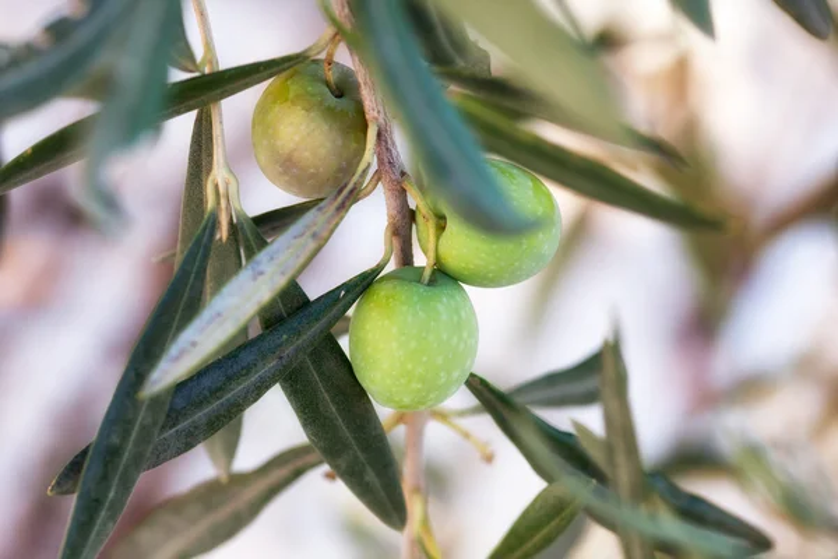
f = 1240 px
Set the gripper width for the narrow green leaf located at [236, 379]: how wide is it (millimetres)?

8

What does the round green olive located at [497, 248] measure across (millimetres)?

19

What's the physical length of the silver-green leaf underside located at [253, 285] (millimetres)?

46

